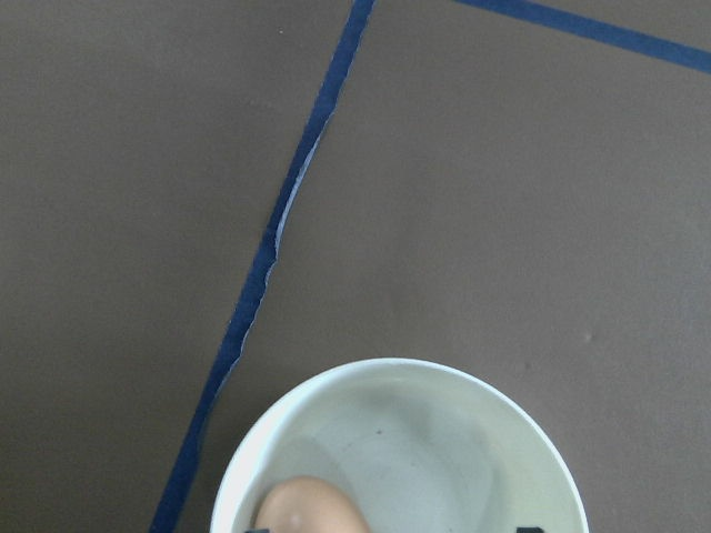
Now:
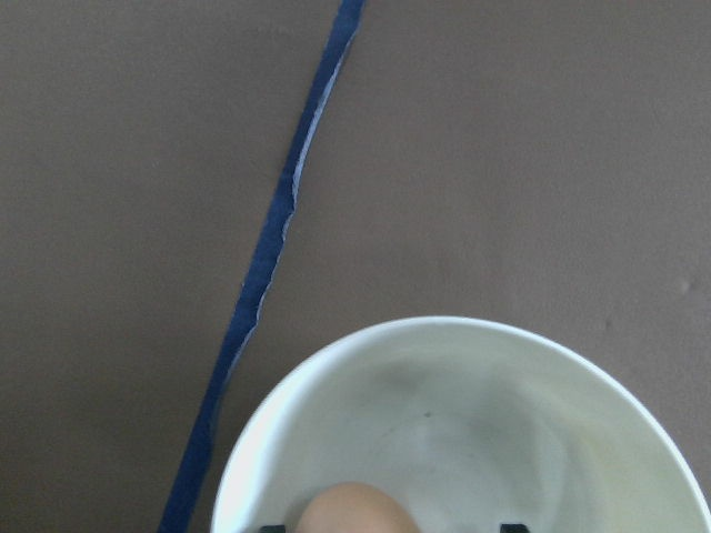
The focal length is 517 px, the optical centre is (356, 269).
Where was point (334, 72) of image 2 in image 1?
[314, 145]
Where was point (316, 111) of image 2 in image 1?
[297, 177]
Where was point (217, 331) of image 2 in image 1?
[206, 360]
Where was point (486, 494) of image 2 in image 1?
[424, 501]
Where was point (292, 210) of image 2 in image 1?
[274, 260]
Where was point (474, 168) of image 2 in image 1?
[426, 232]
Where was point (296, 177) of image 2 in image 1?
[278, 232]
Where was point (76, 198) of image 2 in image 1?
[85, 240]
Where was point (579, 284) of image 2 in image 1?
[505, 332]
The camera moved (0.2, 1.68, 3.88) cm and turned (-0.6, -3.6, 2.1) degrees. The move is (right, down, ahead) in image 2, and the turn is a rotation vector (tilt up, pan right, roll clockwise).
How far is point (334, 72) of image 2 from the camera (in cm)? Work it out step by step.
Same point in image 1: (314, 145)
Lens distortion: small
Corrected for the turn = (314, 145) rotated by (0.6, 3.6, -2.1) degrees = (342, 141)
Parallax in y = 141 - 72 = 69 px
Pixels from centre = 141 - 269 = -128 px
Depth = (focal length * move down - pixels from centre * move ahead) / parallax = (517 * 1.68 - (-128) * 3.88) / 69 = (868.56 - (-496.64)) / 69 = 1365.2 / 69 = 19.8 cm
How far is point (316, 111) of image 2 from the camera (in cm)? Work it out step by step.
Same point in image 1: (297, 177)
Lens distortion: small
Corrected for the turn = (297, 177) rotated by (0.6, 3.6, -2.1) degrees = (326, 174)
Parallax in y = 174 - 111 = 63 px
Pixels from centre = 174 - 269 = -95 px
Depth = (focal length * move down - pixels from centre * move ahead) / parallax = (517 * 1.68 - (-95) * 3.88) / 63 = (868.56 - (-368.6)) / 63 = 1237.16 / 63 = 19.6 cm
